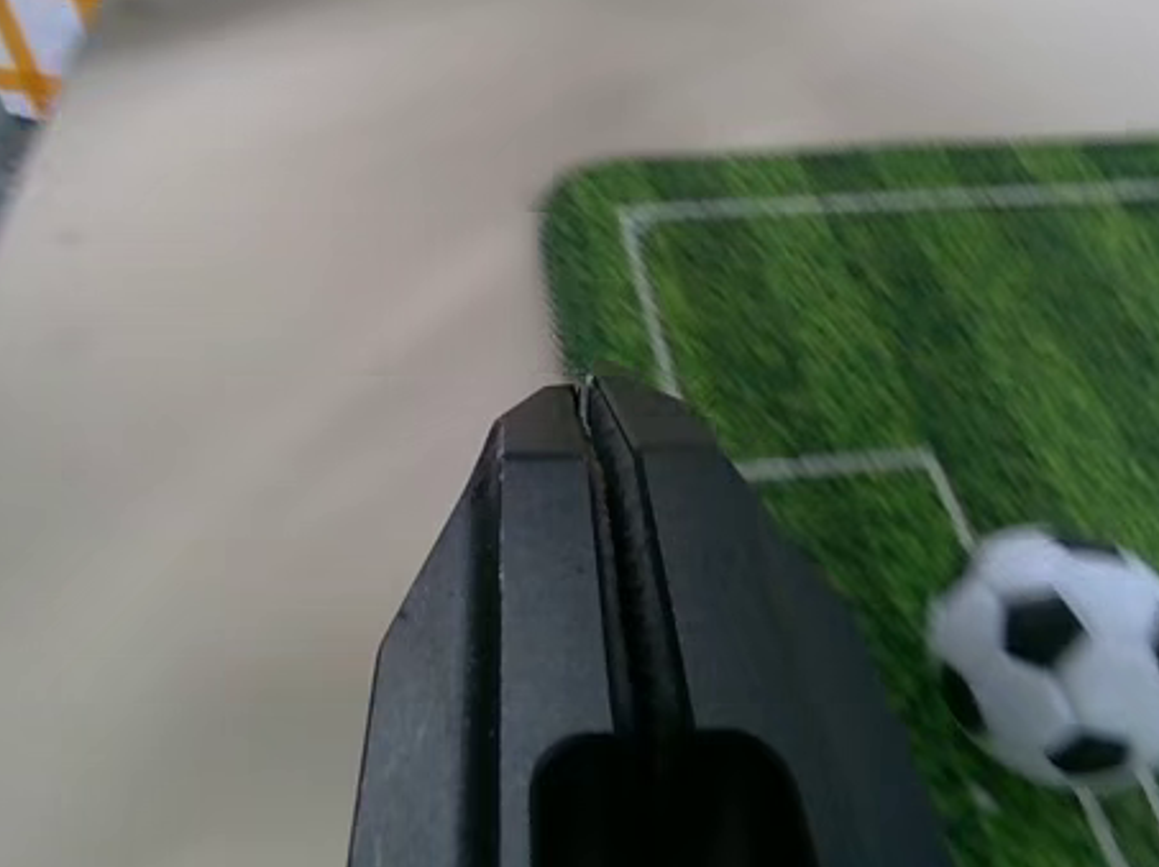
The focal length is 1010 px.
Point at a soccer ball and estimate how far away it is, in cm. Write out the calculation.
Location: (1073, 661)
Edges: (996, 758), (1147, 565)
Size in pixels = √((1147 − 996)² + (758 − 565)²) = 245 px
Real size ≈ 2.4 cm
Distance from the camera = focal length × real size / size in pixels = 1010 × 2.4 / 245 = 9.9 cm
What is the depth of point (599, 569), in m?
0.068
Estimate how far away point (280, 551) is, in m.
0.122
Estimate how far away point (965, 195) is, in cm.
16.0
